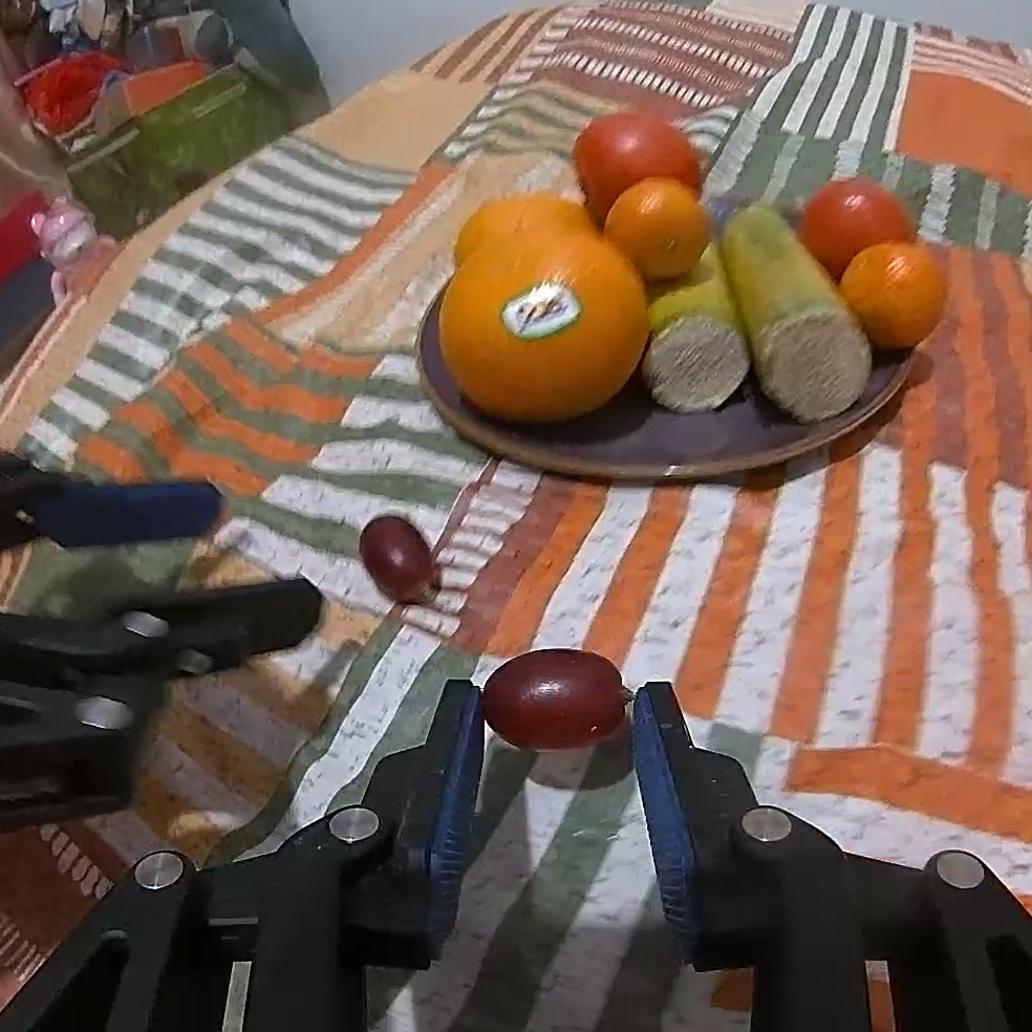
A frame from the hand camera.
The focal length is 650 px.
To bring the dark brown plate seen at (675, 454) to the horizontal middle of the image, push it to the left.
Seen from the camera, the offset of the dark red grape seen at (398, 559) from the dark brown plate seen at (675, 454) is 7.8 centimeters to the left, 3.1 centimeters down and 1.9 centimeters back.
